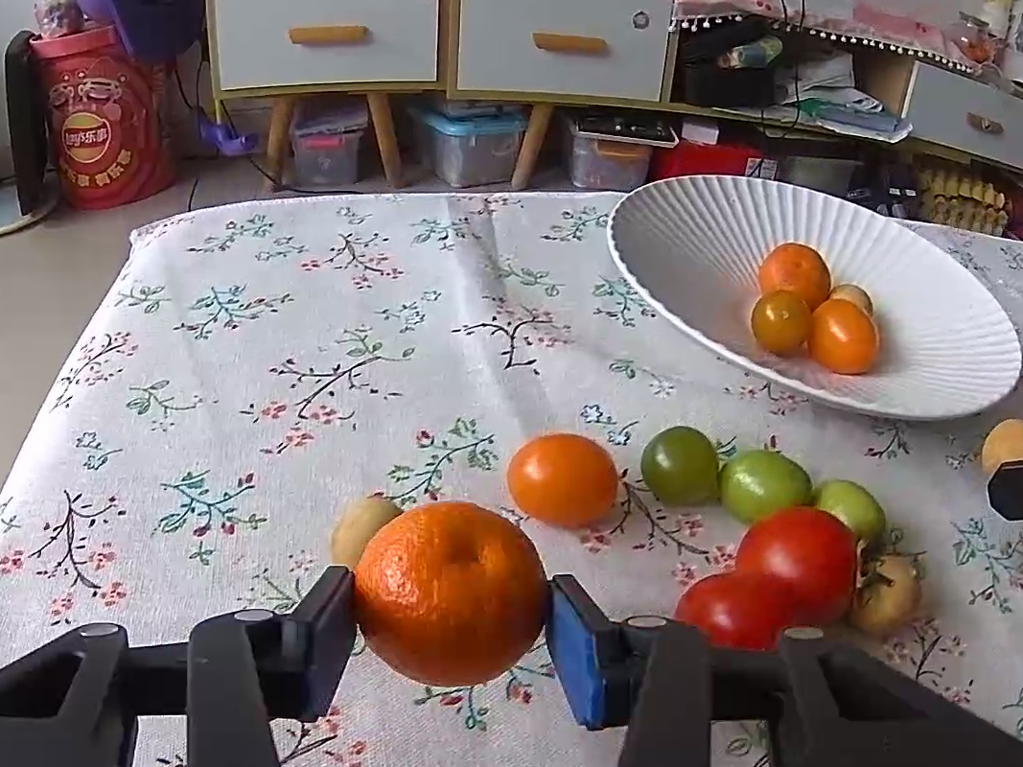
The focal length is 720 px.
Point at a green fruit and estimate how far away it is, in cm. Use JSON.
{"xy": [681, 464], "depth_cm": 23.3}
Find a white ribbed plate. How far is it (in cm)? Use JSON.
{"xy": [691, 244], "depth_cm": 34.0}
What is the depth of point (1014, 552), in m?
0.219
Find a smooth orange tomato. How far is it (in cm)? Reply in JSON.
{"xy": [564, 477], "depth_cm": 22.2}
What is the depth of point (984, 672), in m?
0.181
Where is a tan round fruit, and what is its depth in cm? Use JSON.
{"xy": [1016, 438], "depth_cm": 17.1}
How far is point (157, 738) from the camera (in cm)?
16.9
